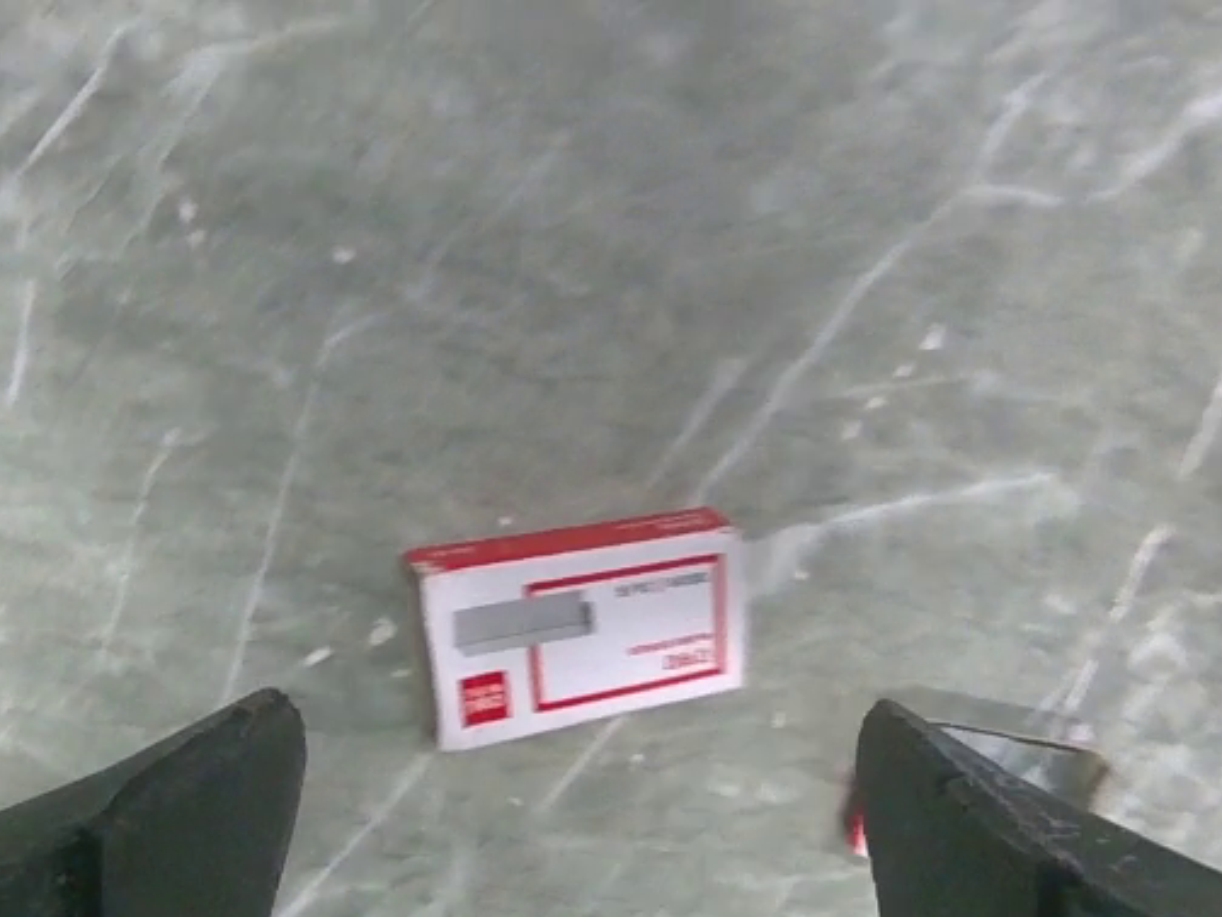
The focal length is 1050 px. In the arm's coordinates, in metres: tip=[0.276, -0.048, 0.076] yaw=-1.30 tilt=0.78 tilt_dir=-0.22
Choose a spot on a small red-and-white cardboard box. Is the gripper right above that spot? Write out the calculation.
Small red-and-white cardboard box: pixel (587, 617)
Where the gripper would land: (461, 621)
Gap right in the image ≈ 0.027 m
Gap up in the image ≈ -0.001 m
Image right, in the arm's axes = (cos(yaw), sin(yaw)) = (cos(-1.30), sin(-1.30)) = (0.267, -0.964)
Image up, in the arm's axes = (-sin(yaw), cos(yaw)) = (0.964, 0.267)
Move = gap right * image right + gap up * image up = 0.027 * (0.267, -0.964) + (-0.001) * (0.964, 0.267) = (0.006, -0.026) m
New position = tip + move = (0.276, -0.048) + (0.006, -0.026) = (0.282, -0.074) m
Length of the move = sqrt(0.006^2 + (-0.026)^2) = 0.027 m
Lined up (within 0.02 m)? 0.027 >= 0.02, so no
